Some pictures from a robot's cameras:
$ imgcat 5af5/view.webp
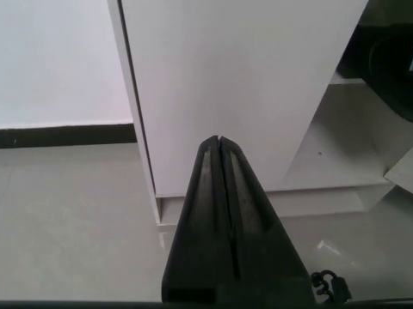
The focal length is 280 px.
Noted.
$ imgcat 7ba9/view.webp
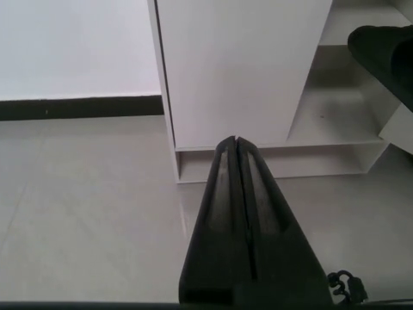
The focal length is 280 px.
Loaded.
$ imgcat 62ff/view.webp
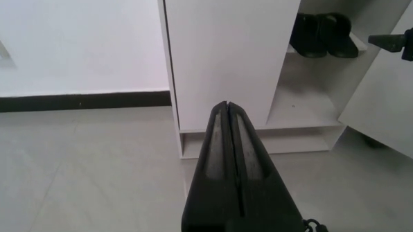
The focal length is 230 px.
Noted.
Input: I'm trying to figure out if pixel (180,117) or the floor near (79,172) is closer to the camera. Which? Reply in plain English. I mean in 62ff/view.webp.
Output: pixel (180,117)
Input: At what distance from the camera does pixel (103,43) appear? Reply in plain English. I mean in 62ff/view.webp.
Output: Somewhere near 60.0 cm.
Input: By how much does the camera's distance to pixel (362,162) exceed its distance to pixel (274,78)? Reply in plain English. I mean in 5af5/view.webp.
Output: That's about 19.1 cm.
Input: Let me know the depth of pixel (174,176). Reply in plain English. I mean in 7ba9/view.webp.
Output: It's roughly 62.1 cm from the lens.
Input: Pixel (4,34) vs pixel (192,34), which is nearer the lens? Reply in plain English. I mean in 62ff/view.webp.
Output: I'd say pixel (192,34).
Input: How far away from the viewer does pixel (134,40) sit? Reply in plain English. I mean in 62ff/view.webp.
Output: Around 60.2 cm.
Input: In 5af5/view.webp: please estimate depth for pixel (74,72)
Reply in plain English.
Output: It's about 50.6 cm away.
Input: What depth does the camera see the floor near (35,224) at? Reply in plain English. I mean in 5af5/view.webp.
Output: About 51.8 cm from the camera.
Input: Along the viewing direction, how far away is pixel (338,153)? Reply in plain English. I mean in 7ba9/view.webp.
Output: Approximately 65.0 cm.
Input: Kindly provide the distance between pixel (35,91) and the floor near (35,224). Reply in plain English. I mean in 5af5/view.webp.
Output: I'd say 25.6 cm.
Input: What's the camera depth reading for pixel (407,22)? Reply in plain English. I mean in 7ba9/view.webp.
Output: Roughly 45.7 cm from the viewpoint.
